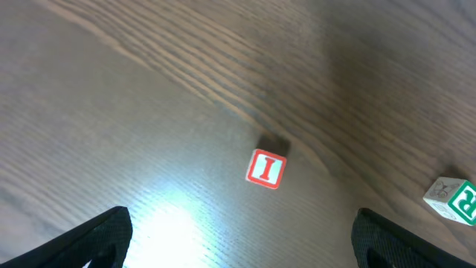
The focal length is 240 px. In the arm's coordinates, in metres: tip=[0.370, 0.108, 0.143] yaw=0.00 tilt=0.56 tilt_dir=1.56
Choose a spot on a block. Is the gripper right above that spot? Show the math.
Block: at (450, 196)
Going straight down, the gripper lands at: (237, 182)
Offset right in the image ≈ 0.195 m
Offset up in the image ≈ -0.008 m
Image right, in the arm's axes = (cos(yaw), sin(yaw)) = (cos(0.00), sin(0.00)) = (1.000, 0.000)
Image up, in the arm's axes = (-sin(yaw), cos(yaw)) = (0.000, 1.000)
Move = offset right × image right + offset up × image up = 0.195 × (1.000, 0.000) + (-0.008) × (0.000, 1.000) = (0.195, -0.008) m
Goal = tip + move = (0.370, 0.108) + (0.195, -0.008) = (0.565, 0.100) m
Length of the move = √(0.195² + (-0.008)²) = 0.195 m
Lined up (within 0.02 m)? 0.195 ≥ 0.02, so no
